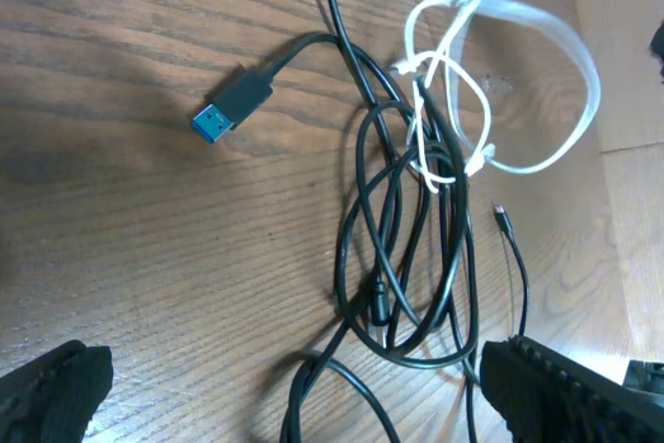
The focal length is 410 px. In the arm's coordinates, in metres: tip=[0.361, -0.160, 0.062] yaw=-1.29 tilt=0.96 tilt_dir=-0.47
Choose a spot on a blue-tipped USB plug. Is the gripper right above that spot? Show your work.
Blue-tipped USB plug: at (232, 105)
Going straight down, the gripper lands at: (152, 336)
Gap right in the picture ≈ 0.025 m
Gap up in the picture ≈ 0.093 m
Picture right, in the arm's axes = (cos(yaw), sin(yaw)) = (cos(-1.29), sin(-1.29)) = (0.277, -0.961)
Picture up, in the arm's axes = (-sin(yaw), cos(yaw)) = (0.961, 0.277)
Move = gap right × picture right + gap up × picture up = 0.025 × (0.277, -0.961) + 0.093 × (0.961, 0.277) = (0.096, 0.002) m
New position = tip + move = (0.361, -0.160) + (0.096, 0.002) = (0.457, -0.158) m
Distance to move = √(0.096² + 0.002²) = 0.096 m
Lined up (within 0.02 m)? 0.096 ≥ 0.02, so no
